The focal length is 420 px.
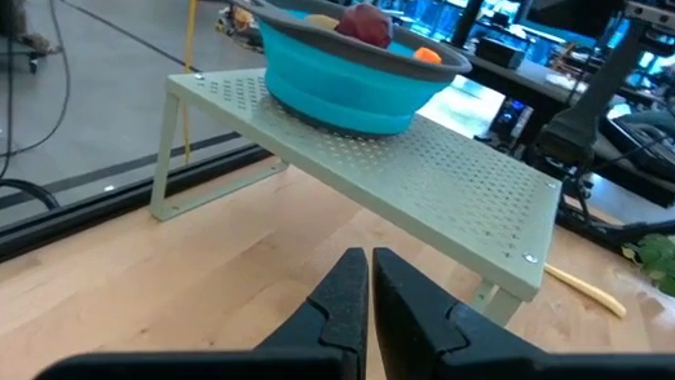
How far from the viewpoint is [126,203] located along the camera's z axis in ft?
1.348

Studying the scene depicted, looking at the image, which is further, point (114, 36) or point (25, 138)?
point (114, 36)

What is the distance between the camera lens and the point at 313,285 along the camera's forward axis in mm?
409

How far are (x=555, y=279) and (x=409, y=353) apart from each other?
574 mm

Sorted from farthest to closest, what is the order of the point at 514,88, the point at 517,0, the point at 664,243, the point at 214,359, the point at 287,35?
the point at 514,88
the point at 664,243
the point at 517,0
the point at 287,35
the point at 214,359

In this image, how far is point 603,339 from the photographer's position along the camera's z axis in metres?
0.481

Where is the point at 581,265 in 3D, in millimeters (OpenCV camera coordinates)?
(359, 112, 621)

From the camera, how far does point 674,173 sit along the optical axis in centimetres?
96.0

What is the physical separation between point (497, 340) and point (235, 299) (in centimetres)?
32.8

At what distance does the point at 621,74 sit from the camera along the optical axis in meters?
0.646

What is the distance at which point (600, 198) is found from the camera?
901 mm

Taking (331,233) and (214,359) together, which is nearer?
(214,359)

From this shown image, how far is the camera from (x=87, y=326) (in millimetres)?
295

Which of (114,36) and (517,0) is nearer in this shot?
(517,0)

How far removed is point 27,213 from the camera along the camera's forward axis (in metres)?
1.468

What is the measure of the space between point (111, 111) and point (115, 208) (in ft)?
7.367

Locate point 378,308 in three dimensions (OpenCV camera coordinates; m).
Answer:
(0.009, 0.026, 0.092)

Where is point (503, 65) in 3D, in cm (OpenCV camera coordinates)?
(46.8, -35.2, 118.7)

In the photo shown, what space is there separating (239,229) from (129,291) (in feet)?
0.446

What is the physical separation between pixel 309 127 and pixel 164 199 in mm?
204

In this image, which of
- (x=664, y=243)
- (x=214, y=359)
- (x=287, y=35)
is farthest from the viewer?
(x=664, y=243)

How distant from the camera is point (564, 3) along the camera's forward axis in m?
0.358

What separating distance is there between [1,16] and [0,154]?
128.0 cm
